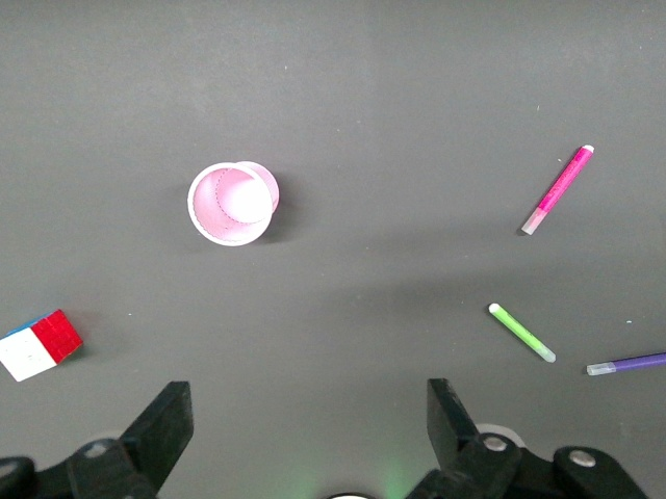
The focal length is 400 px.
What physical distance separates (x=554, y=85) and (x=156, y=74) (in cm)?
48.9

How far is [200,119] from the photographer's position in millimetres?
499

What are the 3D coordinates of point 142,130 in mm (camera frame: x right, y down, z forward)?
(-243, -155, 501)

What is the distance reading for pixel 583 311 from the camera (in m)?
0.58

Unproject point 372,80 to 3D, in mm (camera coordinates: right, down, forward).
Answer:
(44, -212, 491)

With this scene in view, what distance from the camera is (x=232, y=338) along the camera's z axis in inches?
22.92

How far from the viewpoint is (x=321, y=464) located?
64.7 centimetres

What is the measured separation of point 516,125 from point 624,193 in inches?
7.13

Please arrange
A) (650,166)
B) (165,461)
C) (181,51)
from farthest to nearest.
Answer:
1. (650,166)
2. (181,51)
3. (165,461)

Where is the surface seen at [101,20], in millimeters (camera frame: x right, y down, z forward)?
(-274, -273, 467)

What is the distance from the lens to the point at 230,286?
56.0cm

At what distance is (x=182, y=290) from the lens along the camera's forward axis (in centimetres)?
56.1

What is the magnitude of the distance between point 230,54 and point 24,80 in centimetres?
25.1

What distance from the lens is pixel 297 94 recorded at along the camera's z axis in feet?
1.62

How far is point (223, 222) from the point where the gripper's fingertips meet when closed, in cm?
36.8

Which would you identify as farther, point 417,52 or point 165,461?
point 417,52

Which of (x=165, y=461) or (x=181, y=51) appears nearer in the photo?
(x=165, y=461)

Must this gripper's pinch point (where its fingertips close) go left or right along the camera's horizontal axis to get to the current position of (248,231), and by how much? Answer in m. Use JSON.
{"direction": "left", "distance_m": 0.092}

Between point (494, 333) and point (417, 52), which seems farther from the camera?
point (494, 333)

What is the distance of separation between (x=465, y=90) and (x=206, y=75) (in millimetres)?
318

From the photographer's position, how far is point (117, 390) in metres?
0.60

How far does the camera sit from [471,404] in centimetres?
62.2

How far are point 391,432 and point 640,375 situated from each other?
1.286ft

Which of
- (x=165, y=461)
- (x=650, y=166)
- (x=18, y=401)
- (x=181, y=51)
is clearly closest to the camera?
(x=165, y=461)

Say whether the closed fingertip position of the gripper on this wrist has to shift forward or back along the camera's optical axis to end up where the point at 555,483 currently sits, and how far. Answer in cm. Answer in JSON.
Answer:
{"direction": "back", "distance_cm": 6.8}

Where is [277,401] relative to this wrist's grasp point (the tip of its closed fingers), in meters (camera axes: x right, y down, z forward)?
(-0.080, 0.163, 0.449)

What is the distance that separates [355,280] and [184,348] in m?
0.27
